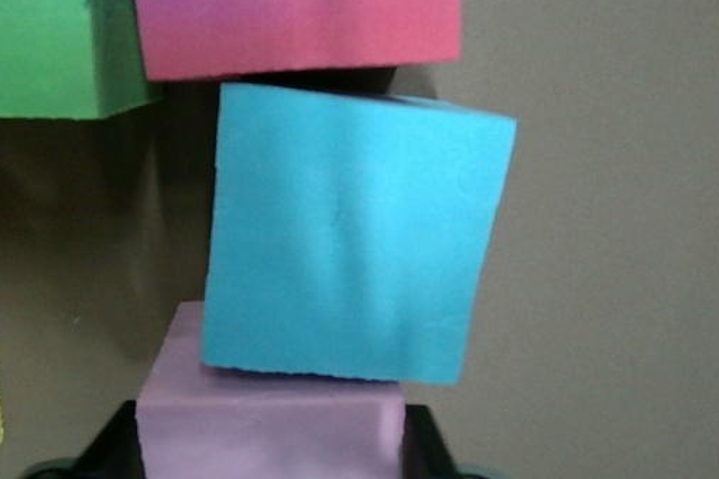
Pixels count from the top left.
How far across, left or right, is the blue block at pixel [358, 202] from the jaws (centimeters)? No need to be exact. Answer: right: 2 cm
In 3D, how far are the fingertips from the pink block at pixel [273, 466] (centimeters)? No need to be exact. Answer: 3 cm
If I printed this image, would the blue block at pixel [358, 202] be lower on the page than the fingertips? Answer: no
